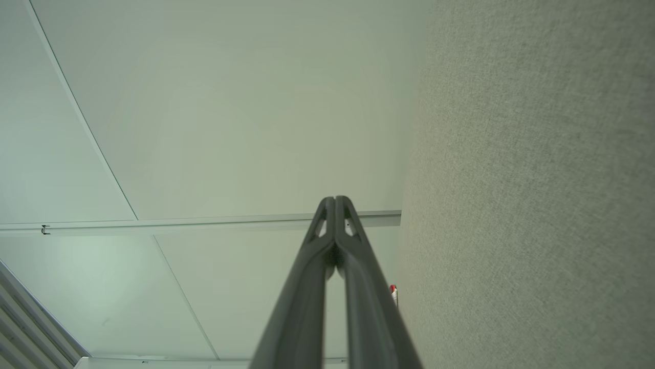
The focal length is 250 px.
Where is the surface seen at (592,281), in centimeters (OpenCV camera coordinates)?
(12.1, 4.6, 11.1)

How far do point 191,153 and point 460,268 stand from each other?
1.640 feet

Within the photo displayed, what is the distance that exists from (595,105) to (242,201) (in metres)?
0.526

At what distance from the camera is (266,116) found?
43.6 cm

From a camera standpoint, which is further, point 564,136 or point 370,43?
point 370,43

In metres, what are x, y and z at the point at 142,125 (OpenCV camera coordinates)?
(-0.375, -0.113, 0.496)

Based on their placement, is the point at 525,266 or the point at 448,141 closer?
the point at 525,266

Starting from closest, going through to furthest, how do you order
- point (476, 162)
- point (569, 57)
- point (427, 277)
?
1. point (569, 57)
2. point (476, 162)
3. point (427, 277)

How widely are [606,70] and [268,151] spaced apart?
0.431m

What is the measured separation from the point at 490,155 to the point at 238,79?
405 mm

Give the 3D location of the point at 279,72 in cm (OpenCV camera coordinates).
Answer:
(-8.2, -18.1, 41.3)

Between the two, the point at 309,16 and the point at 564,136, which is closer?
the point at 564,136

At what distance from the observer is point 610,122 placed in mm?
99

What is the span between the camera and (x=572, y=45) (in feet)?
0.364

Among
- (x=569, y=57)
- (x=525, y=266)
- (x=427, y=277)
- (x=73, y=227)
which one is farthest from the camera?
(x=73, y=227)

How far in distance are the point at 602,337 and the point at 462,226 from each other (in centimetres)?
10.7

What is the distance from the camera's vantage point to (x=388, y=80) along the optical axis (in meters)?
0.468

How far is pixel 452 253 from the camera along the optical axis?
0.225 m

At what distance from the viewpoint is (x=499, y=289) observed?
0.170 m

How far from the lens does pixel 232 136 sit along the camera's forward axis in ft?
1.499

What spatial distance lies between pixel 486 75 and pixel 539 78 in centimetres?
4.5

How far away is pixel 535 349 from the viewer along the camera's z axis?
0.473 feet

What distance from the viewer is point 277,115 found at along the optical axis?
43.3cm
